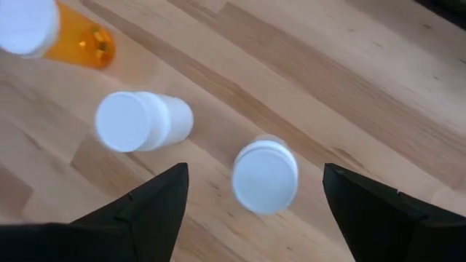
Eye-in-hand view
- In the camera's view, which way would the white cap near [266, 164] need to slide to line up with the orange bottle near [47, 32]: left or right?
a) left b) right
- a) left
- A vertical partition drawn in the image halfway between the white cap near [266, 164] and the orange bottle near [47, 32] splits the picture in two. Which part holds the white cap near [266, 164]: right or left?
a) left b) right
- b) right
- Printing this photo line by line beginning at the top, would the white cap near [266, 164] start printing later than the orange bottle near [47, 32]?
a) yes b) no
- a) yes
